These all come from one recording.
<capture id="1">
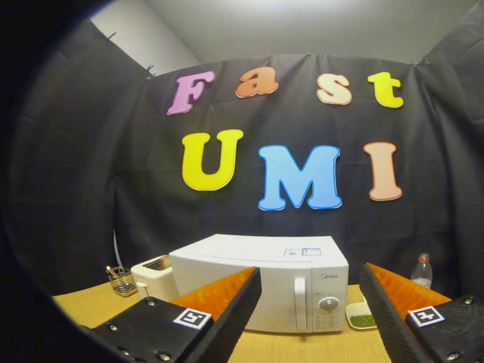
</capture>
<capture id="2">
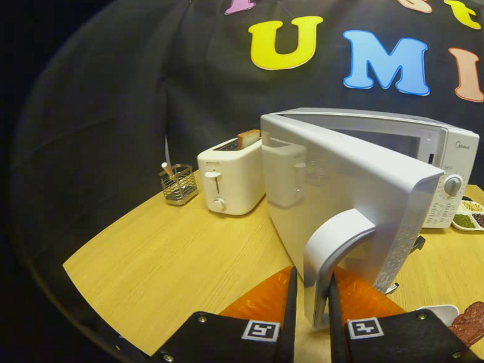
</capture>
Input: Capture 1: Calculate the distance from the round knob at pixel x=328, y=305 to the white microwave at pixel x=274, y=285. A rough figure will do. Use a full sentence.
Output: Measured point to point, the round knob at pixel x=328, y=305 and the white microwave at pixel x=274, y=285 are 124 mm apart.
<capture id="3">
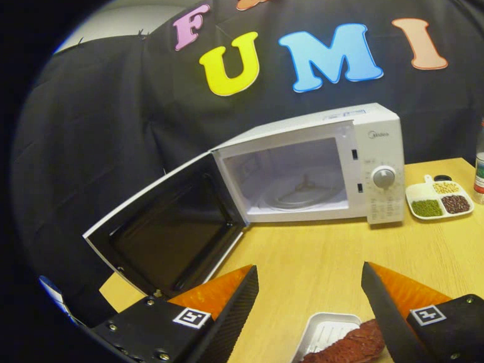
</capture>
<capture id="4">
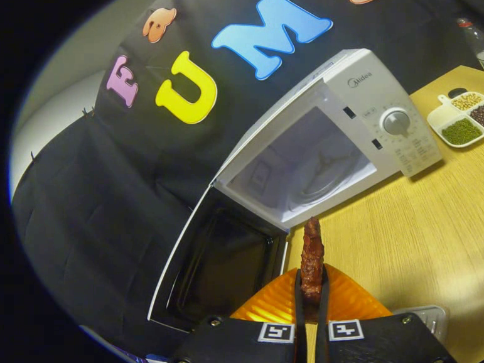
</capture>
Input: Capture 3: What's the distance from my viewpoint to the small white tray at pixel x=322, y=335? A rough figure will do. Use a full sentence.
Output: The camera is separated from the small white tray at pixel x=322, y=335 by 187 mm.
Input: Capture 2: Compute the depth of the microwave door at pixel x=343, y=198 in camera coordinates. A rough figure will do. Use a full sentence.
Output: The microwave door at pixel x=343, y=198 is at a depth of 126 mm.
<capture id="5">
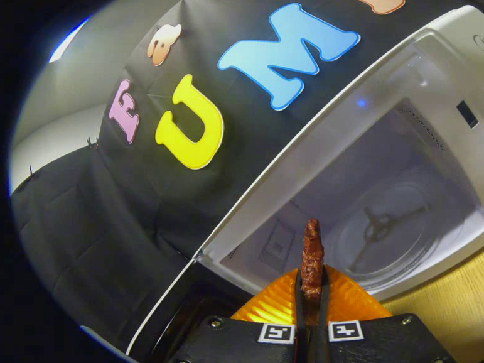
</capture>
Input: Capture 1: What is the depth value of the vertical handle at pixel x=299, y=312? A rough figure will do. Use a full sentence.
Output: From the lens, the vertical handle at pixel x=299, y=312 is about 340 mm away.
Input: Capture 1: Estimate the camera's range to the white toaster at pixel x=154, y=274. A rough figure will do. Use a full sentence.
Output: The camera is separated from the white toaster at pixel x=154, y=274 by 487 mm.
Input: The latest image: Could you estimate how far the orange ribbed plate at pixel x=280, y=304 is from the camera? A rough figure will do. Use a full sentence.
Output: The picture puts the orange ribbed plate at pixel x=280, y=304 at a depth of 85 mm.
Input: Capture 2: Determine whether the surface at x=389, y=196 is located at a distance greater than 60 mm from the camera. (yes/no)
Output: yes
